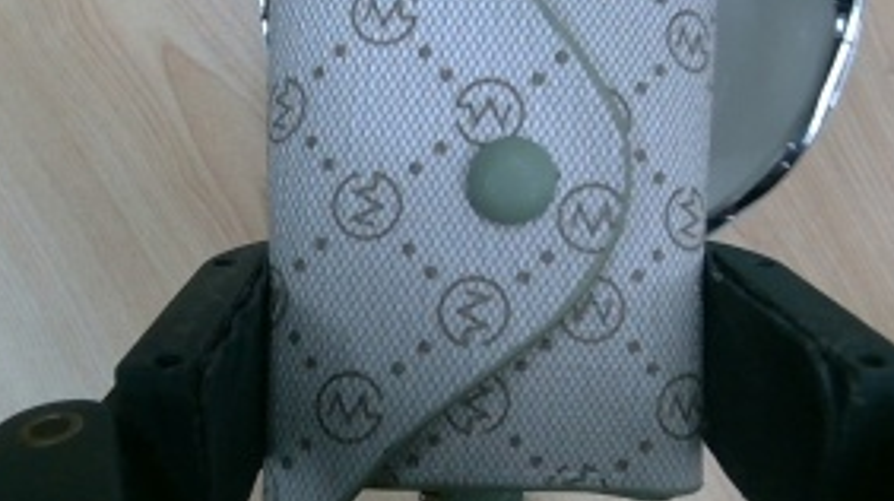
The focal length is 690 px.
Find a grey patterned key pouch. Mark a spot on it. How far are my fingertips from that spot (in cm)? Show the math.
Where the fingertips would meet: at (481, 283), depth: about 11.2 cm
Grey patterned key pouch: at (486, 166), depth: about 8.2 cm
Ahead = object depth - fingertip depth = 8.2 - 11.2 = -3.0 cm
Right of the fingertips: about -0.2 cm
Down from the fingertips: about -1.6 cm
Straight-line distance = sqrt(ahead^2 + right^2 + down^2) = sqrt((-3.0)^2 + (-0.2)^2 + (-1.6)^2) = 3.4 cm
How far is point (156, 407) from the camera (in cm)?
6.6
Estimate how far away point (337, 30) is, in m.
0.083
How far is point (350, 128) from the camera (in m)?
0.083
